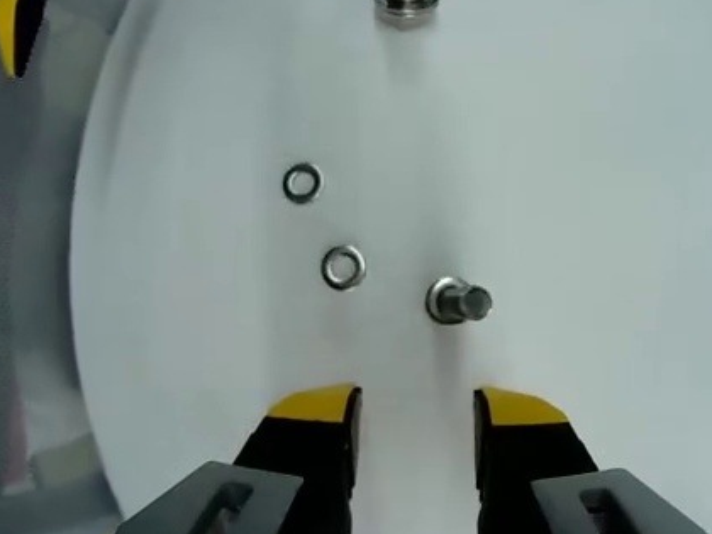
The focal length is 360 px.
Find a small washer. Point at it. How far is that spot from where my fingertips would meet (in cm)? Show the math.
Where the fingertips would meet: pixel (413, 397), depth ≈ 12.5 cm
Small washer: pixel (346, 251), depth ≈ 15.3 cm
Ahead = object depth − fingertip depth = 15.3 − 12.5 = 2.8 cm
Right of the fingertips ≈ -2.8 cm
Down from the fingertips ≈ -5.4 cm
Total distance = √(ahead² + right² + down²) = √(2.8² + (-2.8)² + (-5.4)²) = 6.7 cm
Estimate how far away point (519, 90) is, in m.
0.168
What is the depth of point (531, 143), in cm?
16.3
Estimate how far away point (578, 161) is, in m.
0.162
